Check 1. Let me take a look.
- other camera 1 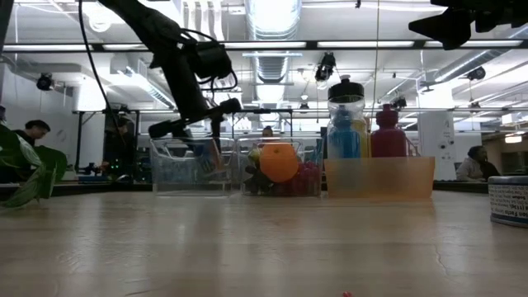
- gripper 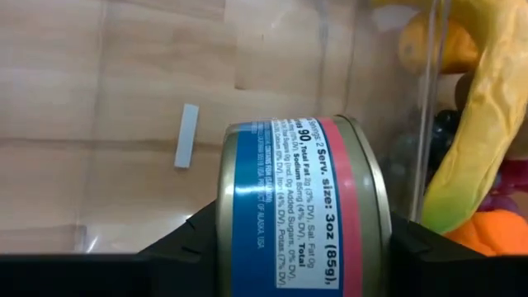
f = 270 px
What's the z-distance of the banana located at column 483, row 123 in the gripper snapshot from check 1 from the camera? Close to 0.129 m.
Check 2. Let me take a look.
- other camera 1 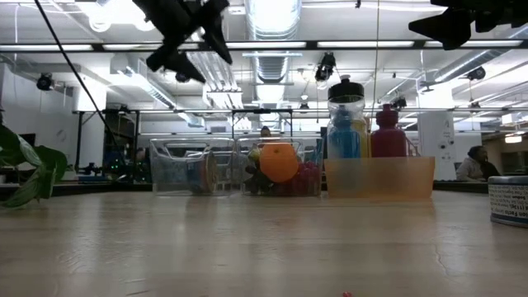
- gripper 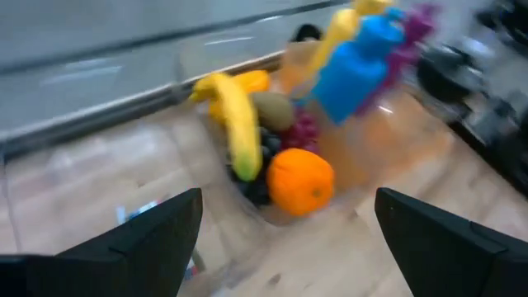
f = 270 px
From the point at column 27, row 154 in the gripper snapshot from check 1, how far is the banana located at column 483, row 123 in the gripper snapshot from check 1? Roughly 0.235 m.
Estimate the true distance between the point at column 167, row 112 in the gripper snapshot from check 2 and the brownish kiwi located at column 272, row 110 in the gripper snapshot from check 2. Approximately 0.159 m.
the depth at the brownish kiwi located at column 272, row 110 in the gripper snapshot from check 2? Looks like 0.332 m.
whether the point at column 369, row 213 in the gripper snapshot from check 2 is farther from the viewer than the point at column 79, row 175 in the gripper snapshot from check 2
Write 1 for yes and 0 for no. 1
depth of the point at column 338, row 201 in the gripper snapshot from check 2 Looks like 0.382 m.
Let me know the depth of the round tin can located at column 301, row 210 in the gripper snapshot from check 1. I'd say 0.067 m.
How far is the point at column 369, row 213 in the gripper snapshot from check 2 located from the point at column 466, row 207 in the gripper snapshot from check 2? Somewhere around 0.191 m.
